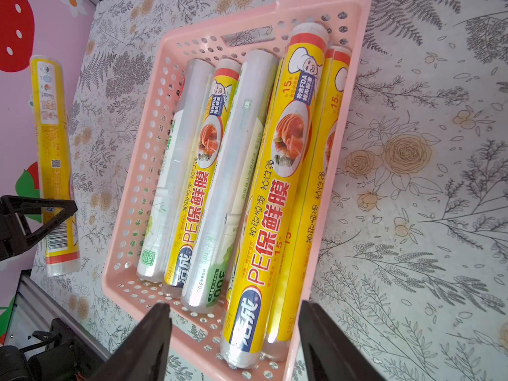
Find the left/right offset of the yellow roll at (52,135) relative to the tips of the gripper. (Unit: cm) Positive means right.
-26
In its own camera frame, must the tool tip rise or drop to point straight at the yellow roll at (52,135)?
up
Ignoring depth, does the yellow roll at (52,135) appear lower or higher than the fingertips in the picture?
higher
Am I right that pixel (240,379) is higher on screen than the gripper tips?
no
